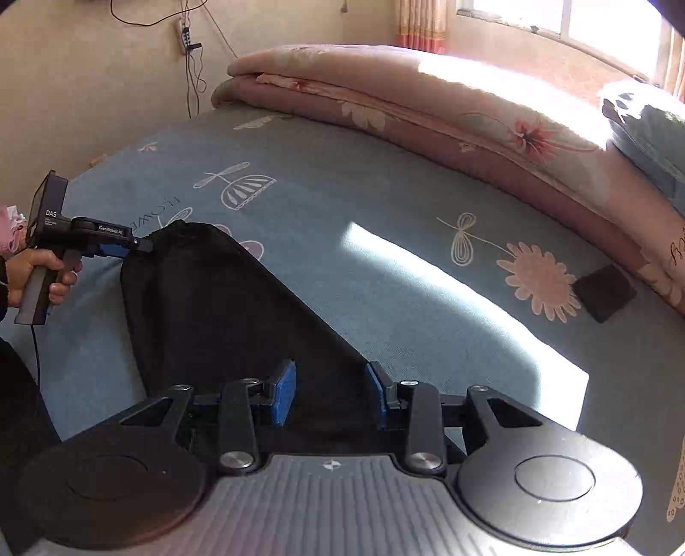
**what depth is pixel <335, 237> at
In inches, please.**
I'd estimate 17.3 in.

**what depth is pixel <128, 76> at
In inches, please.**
I'd estimate 37.9 in.

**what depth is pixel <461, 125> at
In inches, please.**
I'd estimate 19.8 in.

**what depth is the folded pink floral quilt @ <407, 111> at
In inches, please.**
I'd estimate 23.0 in.

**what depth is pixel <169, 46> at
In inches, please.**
I'd estimate 39.4 in.

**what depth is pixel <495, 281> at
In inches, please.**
I'd estimate 15.1 in.

